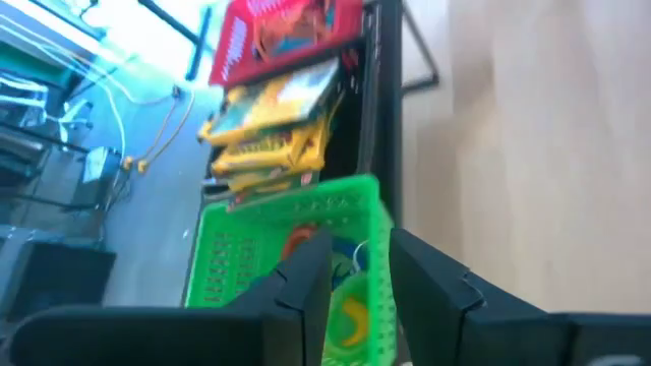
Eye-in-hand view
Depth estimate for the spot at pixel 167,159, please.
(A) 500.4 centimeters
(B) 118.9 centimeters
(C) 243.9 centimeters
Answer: C
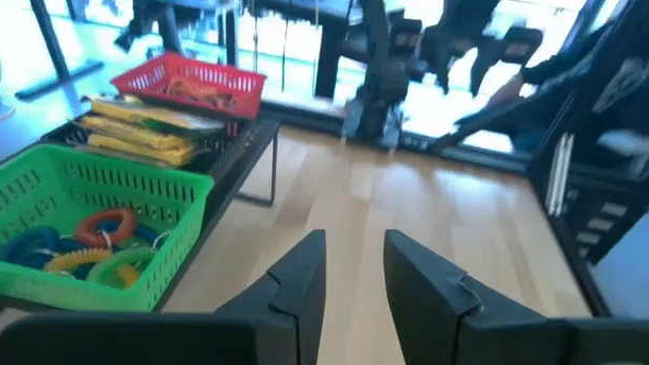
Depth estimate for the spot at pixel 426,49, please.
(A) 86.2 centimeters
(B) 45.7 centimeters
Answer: B
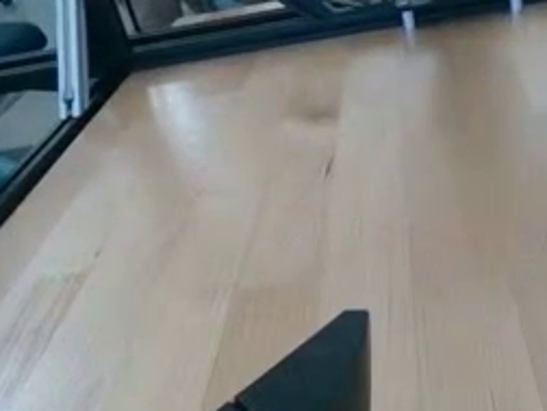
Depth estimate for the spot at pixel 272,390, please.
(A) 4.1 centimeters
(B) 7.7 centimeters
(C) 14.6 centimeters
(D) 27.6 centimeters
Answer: B
